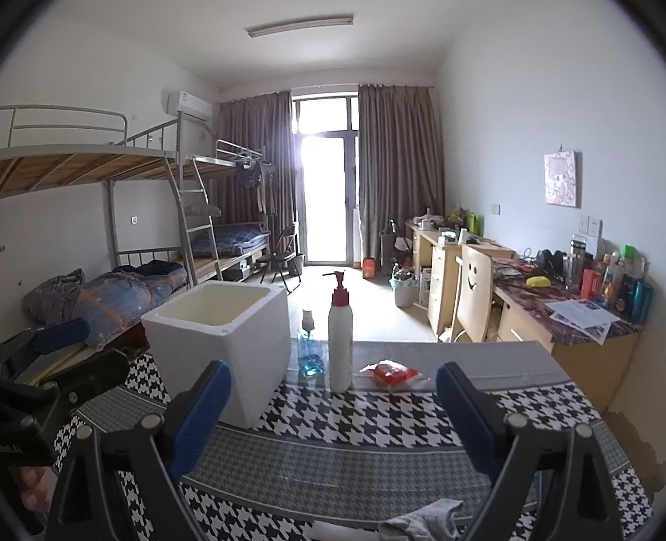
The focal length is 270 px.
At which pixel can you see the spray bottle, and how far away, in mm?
(309,350), 442 mm

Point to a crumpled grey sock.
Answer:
(421, 528)

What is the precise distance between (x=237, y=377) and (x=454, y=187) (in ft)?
10.875

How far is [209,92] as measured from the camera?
317.7cm

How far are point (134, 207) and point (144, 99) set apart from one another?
1.284m

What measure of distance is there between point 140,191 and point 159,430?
3156 millimetres

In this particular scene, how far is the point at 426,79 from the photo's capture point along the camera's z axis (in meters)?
3.052

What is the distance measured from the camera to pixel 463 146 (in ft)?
8.145

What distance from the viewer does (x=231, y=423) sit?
1.055ft

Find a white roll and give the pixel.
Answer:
(346, 535)

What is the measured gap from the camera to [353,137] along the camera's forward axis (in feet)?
11.665

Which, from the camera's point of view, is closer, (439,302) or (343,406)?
(343,406)

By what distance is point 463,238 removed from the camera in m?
1.727

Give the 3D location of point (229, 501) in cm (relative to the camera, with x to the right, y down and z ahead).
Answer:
(-11.6, 25.2, 20.2)

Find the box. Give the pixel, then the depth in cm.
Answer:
(222, 341), 27.7 cm

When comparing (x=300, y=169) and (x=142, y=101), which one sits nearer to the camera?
(x=142, y=101)

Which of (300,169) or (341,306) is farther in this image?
(300,169)

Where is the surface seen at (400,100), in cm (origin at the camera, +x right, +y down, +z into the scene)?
(93.7, -239.8, 318.5)

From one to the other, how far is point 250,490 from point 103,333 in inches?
49.17

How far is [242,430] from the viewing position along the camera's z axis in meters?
0.317

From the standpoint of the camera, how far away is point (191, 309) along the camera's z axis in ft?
1.338
